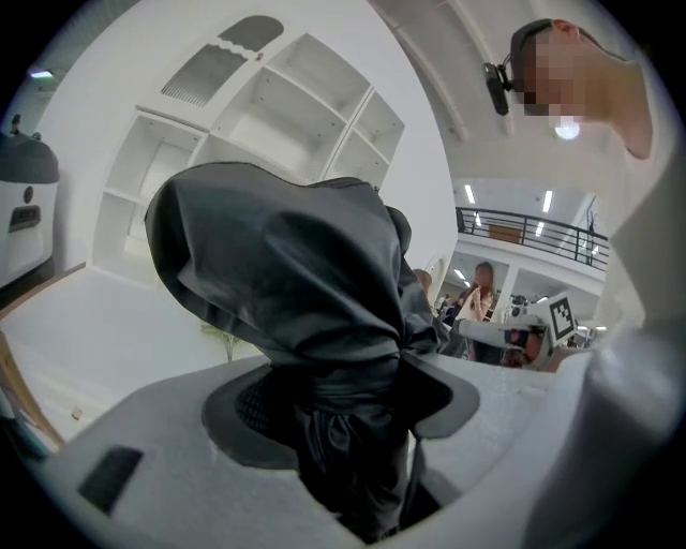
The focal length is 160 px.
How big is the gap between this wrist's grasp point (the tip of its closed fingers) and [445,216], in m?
2.180

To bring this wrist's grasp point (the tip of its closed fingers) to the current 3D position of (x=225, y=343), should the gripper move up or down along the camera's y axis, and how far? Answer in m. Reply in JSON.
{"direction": "down", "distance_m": 0.121}

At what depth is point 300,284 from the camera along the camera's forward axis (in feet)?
0.233

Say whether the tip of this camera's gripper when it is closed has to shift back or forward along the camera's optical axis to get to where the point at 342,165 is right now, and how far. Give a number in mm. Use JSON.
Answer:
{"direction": "forward", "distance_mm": 712}

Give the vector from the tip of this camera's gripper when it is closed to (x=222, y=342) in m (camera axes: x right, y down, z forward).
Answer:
(-0.296, 0.119, 0.207)

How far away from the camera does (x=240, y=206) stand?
63 mm

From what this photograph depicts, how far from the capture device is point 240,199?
2.48 inches

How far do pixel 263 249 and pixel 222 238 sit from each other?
0.021m

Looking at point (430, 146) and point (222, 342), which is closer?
point (222, 342)

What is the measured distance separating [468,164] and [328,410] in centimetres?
676.2

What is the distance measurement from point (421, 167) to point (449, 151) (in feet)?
15.899

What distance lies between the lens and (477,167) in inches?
151.74

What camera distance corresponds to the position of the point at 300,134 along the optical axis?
0.640 meters

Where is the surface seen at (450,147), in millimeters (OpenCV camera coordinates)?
(3437, -3928, 3818)

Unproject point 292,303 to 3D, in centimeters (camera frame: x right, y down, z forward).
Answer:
(-2.4, 1.6, 7.5)

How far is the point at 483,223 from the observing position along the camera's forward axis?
12.074 ft

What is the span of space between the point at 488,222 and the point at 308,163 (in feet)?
17.468

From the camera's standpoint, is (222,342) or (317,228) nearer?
(317,228)

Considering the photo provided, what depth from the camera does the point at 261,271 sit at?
6.8 centimetres

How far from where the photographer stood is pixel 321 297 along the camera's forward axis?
0.074 meters

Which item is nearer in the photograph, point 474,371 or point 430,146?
point 474,371

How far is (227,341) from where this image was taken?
323mm

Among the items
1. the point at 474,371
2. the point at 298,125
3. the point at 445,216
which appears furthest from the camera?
the point at 445,216

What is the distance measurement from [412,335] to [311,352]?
2.50 inches

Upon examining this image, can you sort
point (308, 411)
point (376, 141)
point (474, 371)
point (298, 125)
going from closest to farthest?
point (474, 371)
point (308, 411)
point (298, 125)
point (376, 141)

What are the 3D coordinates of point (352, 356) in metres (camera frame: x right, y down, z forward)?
(0.005, 0.045, 0.079)

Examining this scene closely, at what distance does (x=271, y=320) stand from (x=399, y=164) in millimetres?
1377
